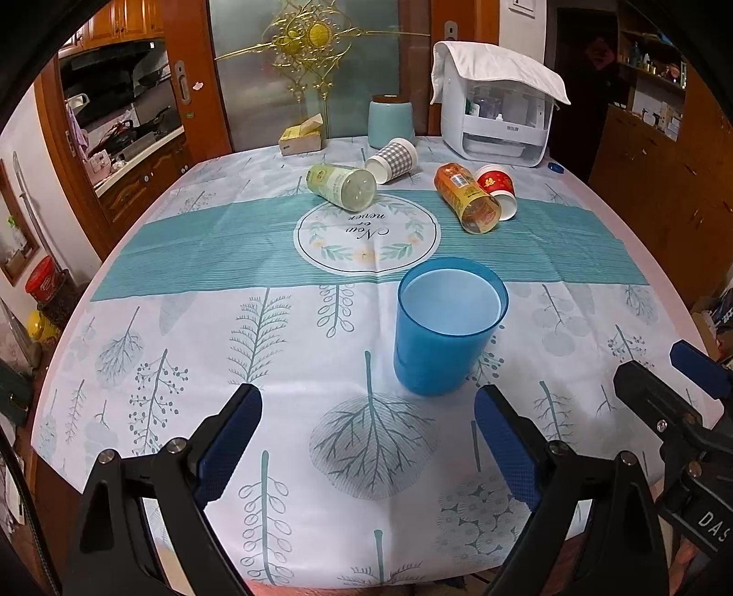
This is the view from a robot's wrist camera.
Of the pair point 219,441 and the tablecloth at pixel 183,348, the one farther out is the tablecloth at pixel 183,348.
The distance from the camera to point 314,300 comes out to 300 mm.
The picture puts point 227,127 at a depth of 643 mm.
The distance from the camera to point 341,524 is 162 mm.
